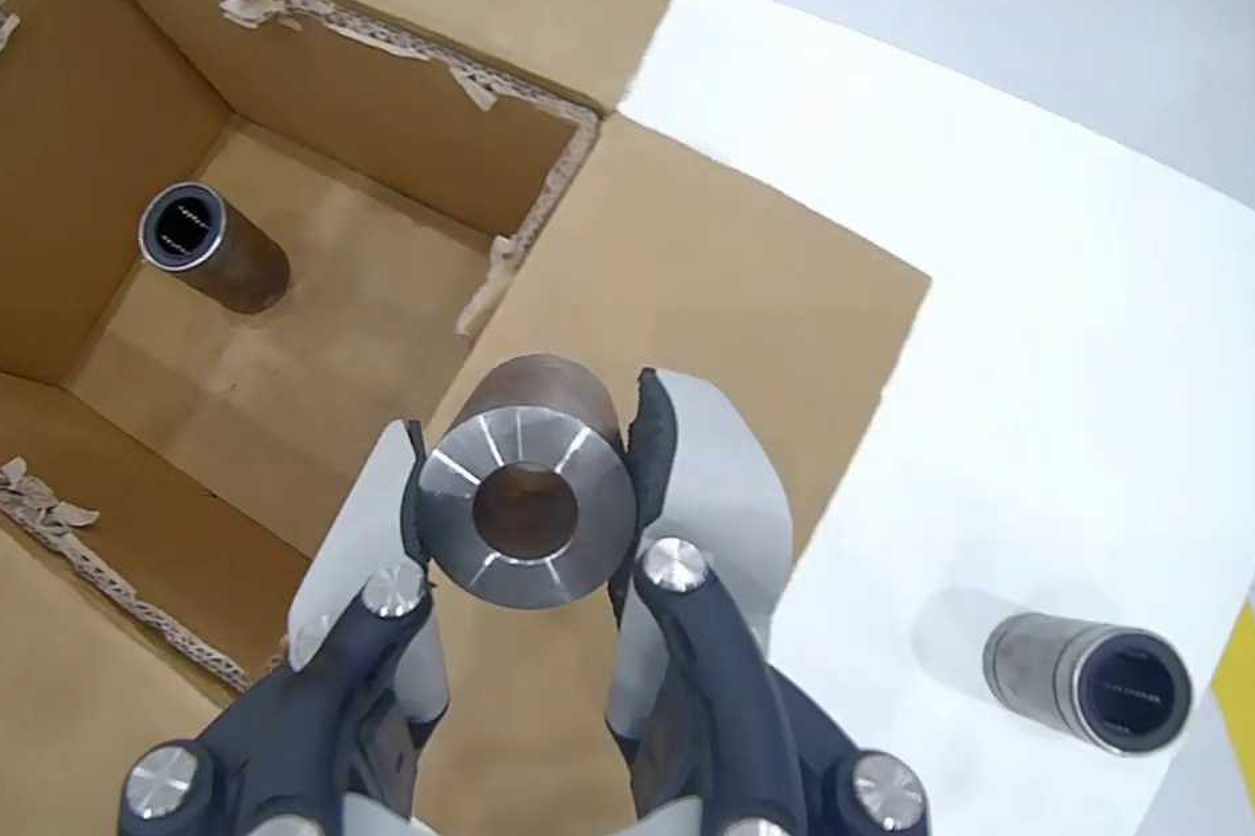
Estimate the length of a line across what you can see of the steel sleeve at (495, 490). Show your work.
Physical size ~ 3.4 cm
Endpoints: (418, 509), (623, 461)
Size in the image = sqrt((623 - 418)**2 + (509 - 461)**2) = 211 px
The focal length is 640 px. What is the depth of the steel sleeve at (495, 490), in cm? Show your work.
Depth = focal length * physical size / size in the image = 640 * 3.4 / 211 = 10.3 cm
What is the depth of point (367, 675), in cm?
8.1
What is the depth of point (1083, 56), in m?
1.030
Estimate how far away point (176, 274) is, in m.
0.329
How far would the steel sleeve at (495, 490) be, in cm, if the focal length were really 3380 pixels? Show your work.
Depth = focal length * physical size / size in the image = 3380 * 3.4 / 211 = 54.5 cm
